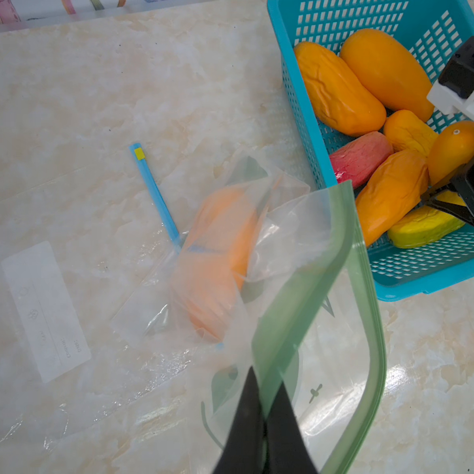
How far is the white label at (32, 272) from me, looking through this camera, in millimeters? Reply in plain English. The white label at (32, 272) is at a depth of 300 mm.
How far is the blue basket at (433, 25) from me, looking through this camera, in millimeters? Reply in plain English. The blue basket at (433, 25) is at a depth of 362 mm.
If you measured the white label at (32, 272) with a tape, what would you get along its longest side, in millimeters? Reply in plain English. The overall length of the white label at (32, 272) works out to 137 mm.
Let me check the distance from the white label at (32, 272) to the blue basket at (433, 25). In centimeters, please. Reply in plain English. In the real scene, the white label at (32, 272) and the blue basket at (433, 25) are separated by 58.3 cm, point to point.
